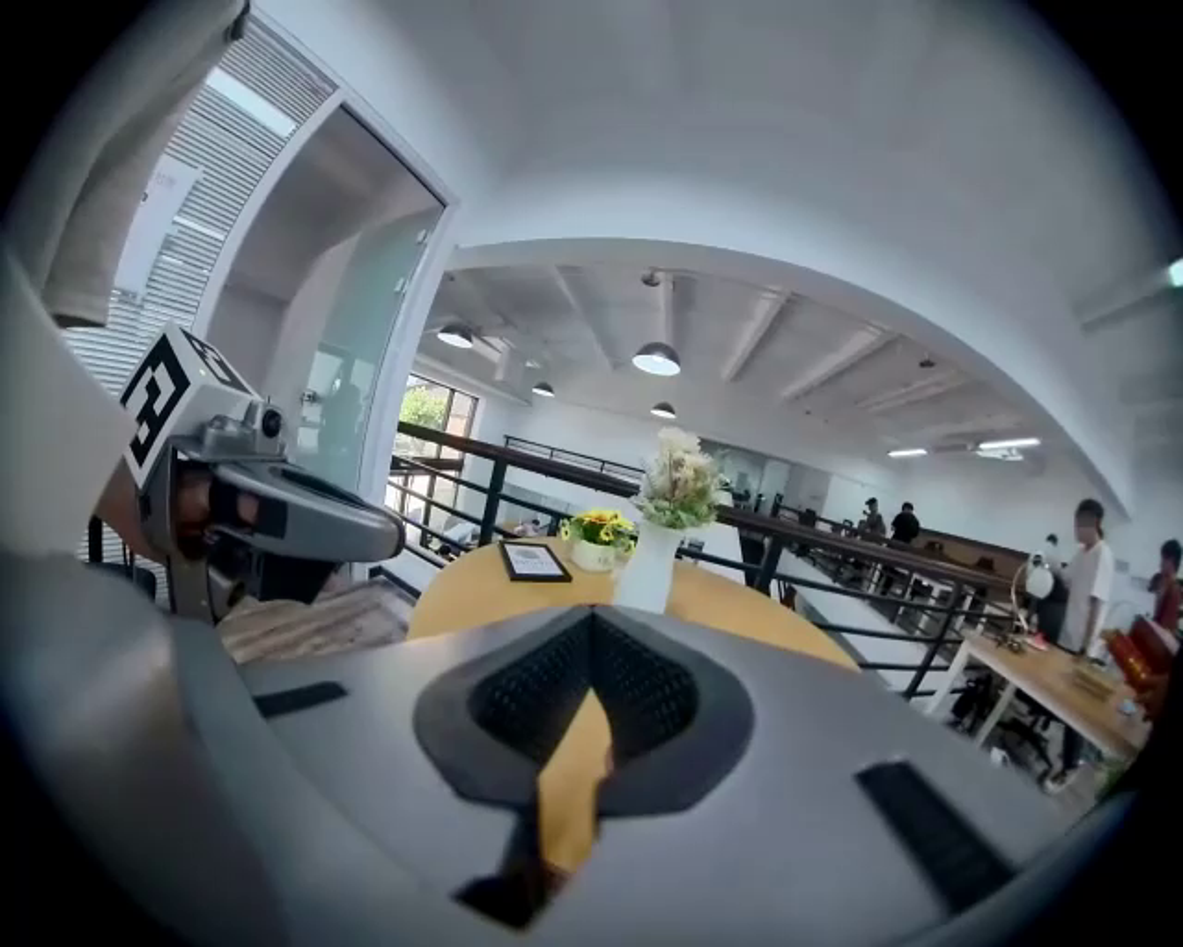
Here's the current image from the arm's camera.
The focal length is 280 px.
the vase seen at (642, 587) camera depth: 15.1in
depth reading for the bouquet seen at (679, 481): 13.8in
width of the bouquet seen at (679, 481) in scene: 4.0in
